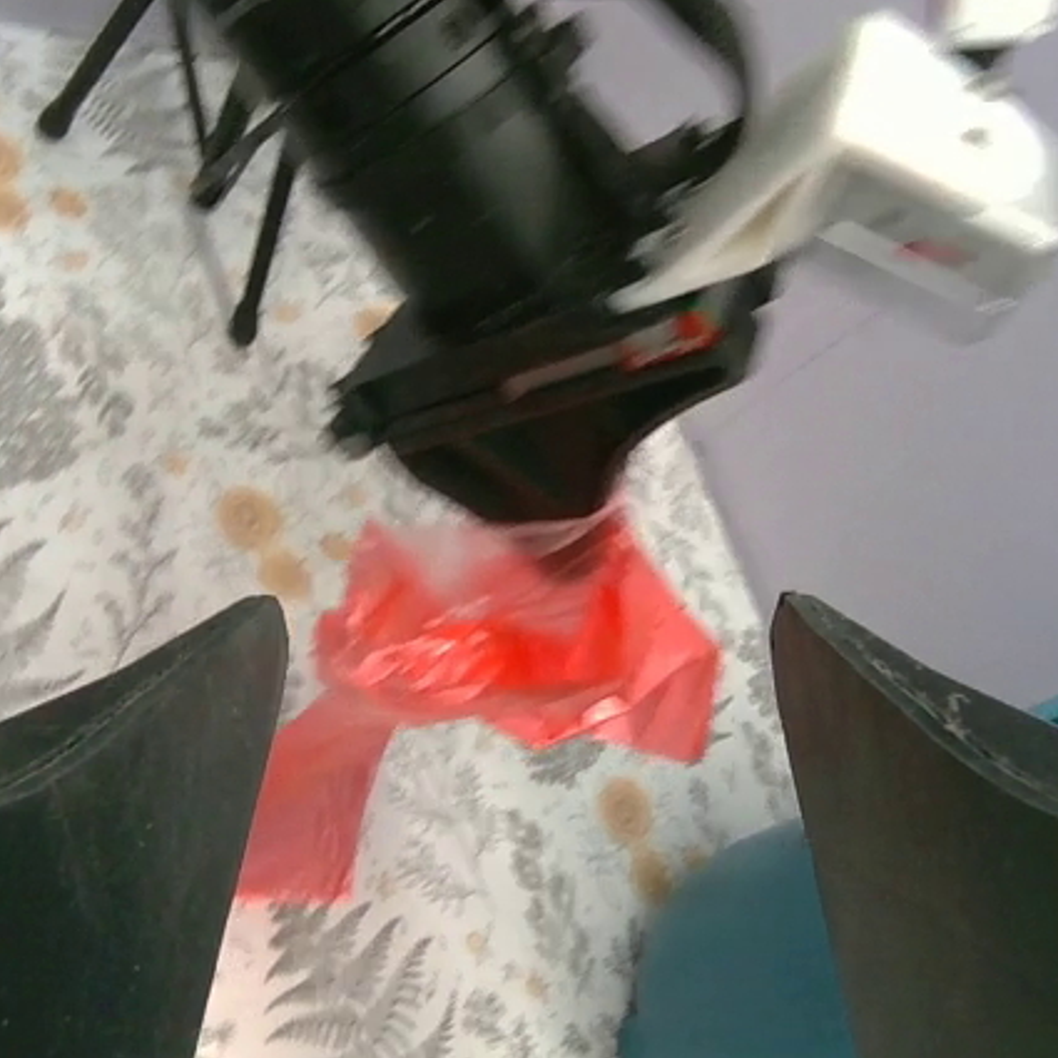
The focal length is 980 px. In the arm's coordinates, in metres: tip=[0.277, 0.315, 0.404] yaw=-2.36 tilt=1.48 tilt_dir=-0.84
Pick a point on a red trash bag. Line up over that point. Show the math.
Red trash bag: pixel (543, 631)
Spot straight below the gripper: (100, 956)
Gap right in the image ≈ 0.054 m
Gap up in the image ≈ 0.048 m
Image right, in the arm's axes = (cos(yaw), sin(yaw)) = (cos(-2.36), sin(-2.36)) = (-0.710, -0.704)
Image up, in the arm's axes = (-sin(yaw), cos(yaw)) = (0.704, -0.710)
Move = gap right × image right + gap up × image up = 0.054 × (-0.710, -0.704) + 0.048 × (0.704, -0.710) = (-0.005, -0.072) m
Goal = tip + move = (0.277, 0.315) + (-0.005, -0.072) = (0.272, 0.243) m
Distance to move = √((-0.005)² + (-0.072)²) = 0.072 m
Already lined up (within 0.02 m)? 0.072 ≥ 0.02, so no
